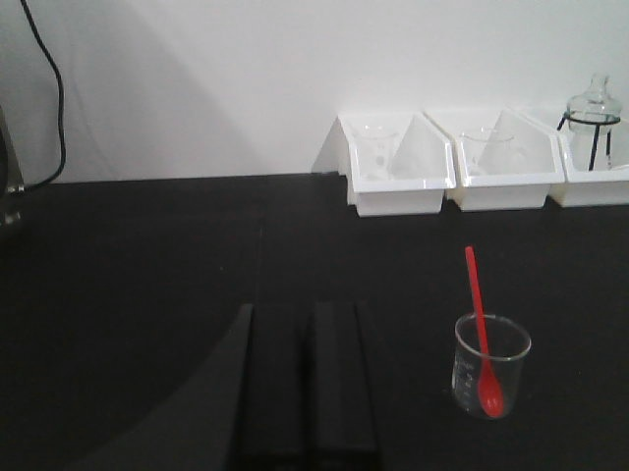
Q: Do you think point [122, 282] or point [230, 210] is closer to the camera?
A: For point [122, 282] versus point [230, 210], closer to the camera is point [122, 282].
Q: Let me know the depth of point [427, 199].
A: The distance from the camera to point [427, 199] is 74.4cm.
Q: What's the depth of point [552, 89] in this frame?
A: In this image, the depth of point [552, 89] is roughly 89.7cm.
Q: Does the camera see point [302, 369] from a shorter distance than point [508, 93]?
A: Yep
Q: Estimate the true distance between point [504, 67] and point [508, 93].
A: The direct distance between point [504, 67] and point [508, 93] works out to 5.0cm.
Q: Tell me if point [504, 67] is nearer to the camera than 40cm.
A: Nope
